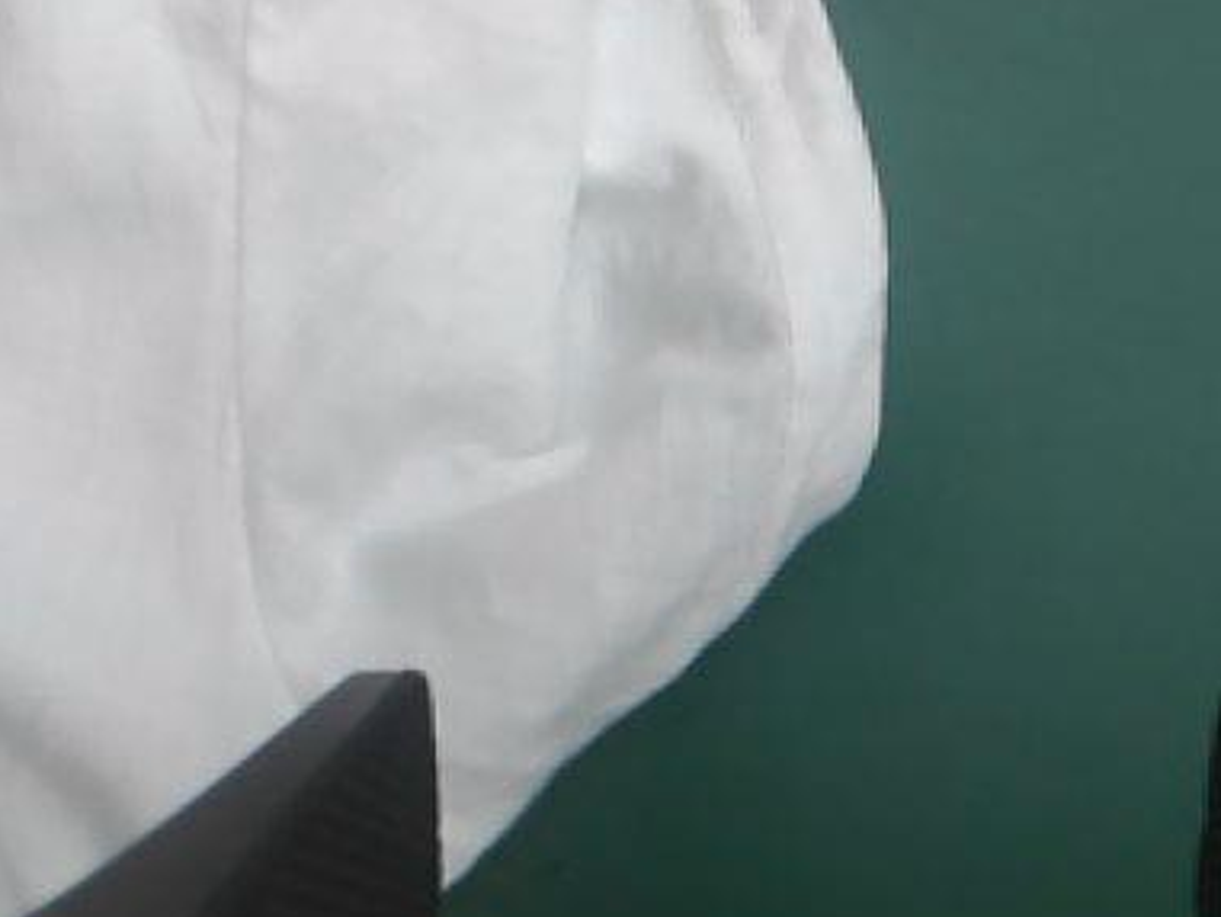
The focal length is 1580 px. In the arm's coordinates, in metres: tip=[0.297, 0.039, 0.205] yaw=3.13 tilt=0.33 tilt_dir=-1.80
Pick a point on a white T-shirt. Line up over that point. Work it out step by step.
White T-shirt: pixel (338, 216)
Spot straight below the gripper: (759, 560)
Gap right in the image ~ -0.062 m
Gap up in the image ~ 0.049 m
Image right, in the arm's axes = (cos(yaw), sin(yaw)) = (cos(3.13), sin(3.13)) = (-1.000, 0.012)
Image up, in the arm's axes = (-sin(yaw), cos(yaw)) = (-0.012, -1.000)
Move = gap right * image right + gap up * image up = -0.062 * (-1.000, 0.012) + 0.049 * (-0.012, -1.000) = (0.061, -0.050) m
Goal = tip + move = (0.297, 0.039) + (0.061, -0.050) = (0.358, -0.011) m
Length of the move = sqrt(0.061**2 + (-0.050)**2) = 0.079 m
Already lined up (within 0.02 m)? 0.079 >= 0.02, so no
